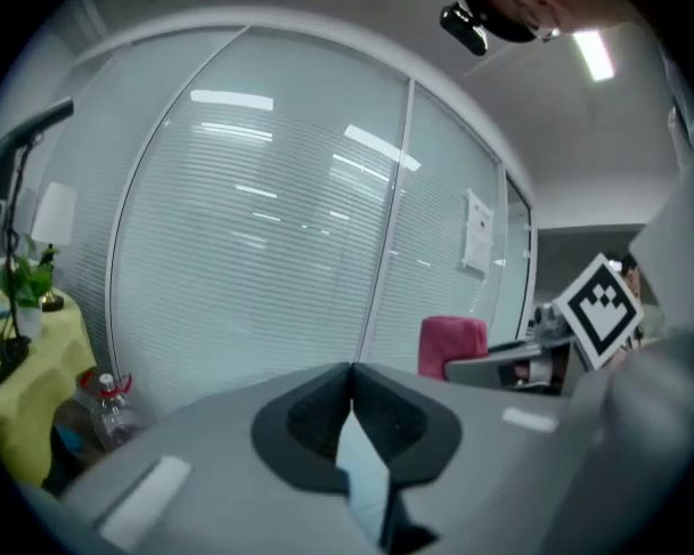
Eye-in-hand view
Prompt: what is distance of point (473,272) to the camera
Options: 52.2 cm | 103.1 cm | 203.8 cm
Response: 103.1 cm

Prompt: Judging from the image, how far is point (400,231) from point (359,369)?
Options: 78.5 cm | 40.1 cm
Response: 78.5 cm

Prompt: Camera-to-point (400,231) range?
Options: 36.2 cm | 78.7 cm | 171.3 cm
Response: 78.7 cm

Prompt: the depth at point (357,370)?
Options: 18.1 cm | 5.0 cm | 9.5 cm
Response: 9.5 cm

Prompt: Which is more close to camera, point (303,229) or point (359,369)?
Options: point (359,369) | point (303,229)
Response: point (359,369)

Prompt: Find the depth of point (466,336).
Options: 160.1 cm | 73.1 cm | 15.2 cm | 33.4 cm
Response: 15.2 cm

